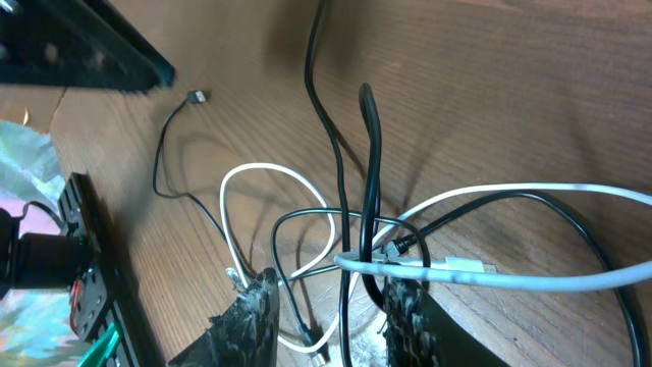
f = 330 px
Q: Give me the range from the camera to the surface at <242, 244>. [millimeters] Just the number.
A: 282
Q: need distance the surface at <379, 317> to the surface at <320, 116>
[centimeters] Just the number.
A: 15.2
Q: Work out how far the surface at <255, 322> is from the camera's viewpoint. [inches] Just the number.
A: 2.8
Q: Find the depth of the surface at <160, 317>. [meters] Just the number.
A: 0.329
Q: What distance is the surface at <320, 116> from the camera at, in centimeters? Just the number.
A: 26.2
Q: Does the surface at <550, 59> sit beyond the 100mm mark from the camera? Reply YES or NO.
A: YES.
